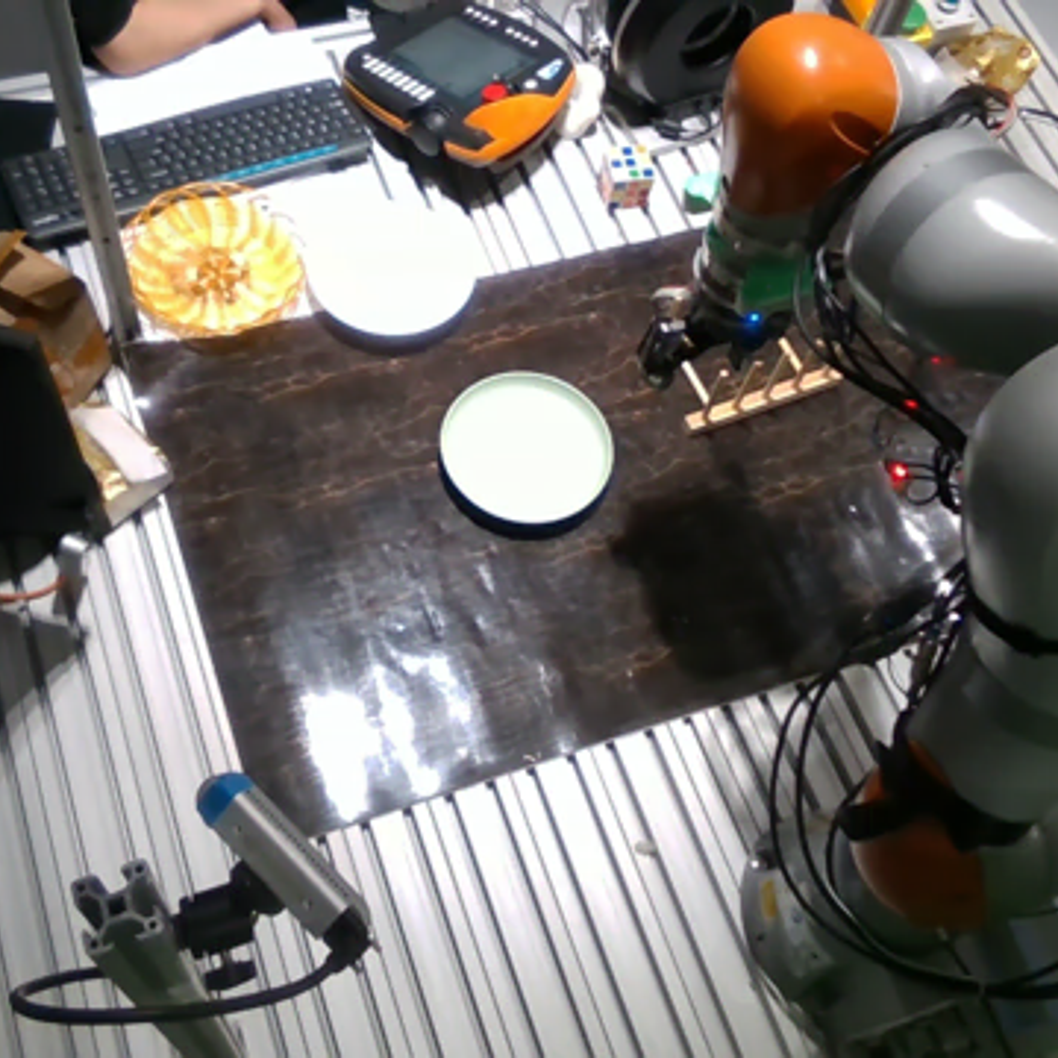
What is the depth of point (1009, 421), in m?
0.723
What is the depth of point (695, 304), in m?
1.220
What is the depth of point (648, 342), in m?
1.259
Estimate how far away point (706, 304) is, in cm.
119.9
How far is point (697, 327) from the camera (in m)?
1.232
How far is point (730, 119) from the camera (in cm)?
101.2
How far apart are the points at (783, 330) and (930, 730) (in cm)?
49.3
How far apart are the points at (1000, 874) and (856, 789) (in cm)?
11.5
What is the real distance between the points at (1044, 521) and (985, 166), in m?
0.263
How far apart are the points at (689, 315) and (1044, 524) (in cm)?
57.5
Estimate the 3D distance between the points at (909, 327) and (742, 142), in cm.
23.1
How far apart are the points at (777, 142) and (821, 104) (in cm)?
4.2
